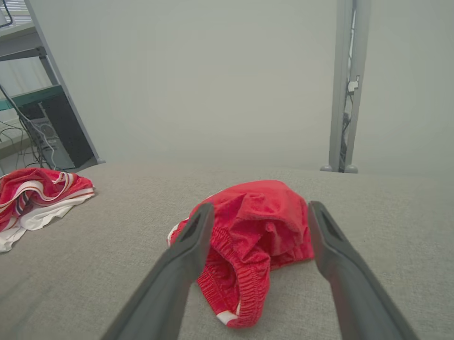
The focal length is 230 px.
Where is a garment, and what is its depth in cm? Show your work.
Pixel: (32, 195)
Endpoints: (1, 177), (31, 230)
Size in pixels = √((31 - 1)² + (230 - 177)²) = 61 px
Real size ≈ 9.9 cm
Depth = focal length × real size / size in pixels = 230 × 9.9 / 61 = 37.3 cm
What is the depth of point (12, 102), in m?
0.98
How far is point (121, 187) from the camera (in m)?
0.47
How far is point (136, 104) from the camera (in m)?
0.81
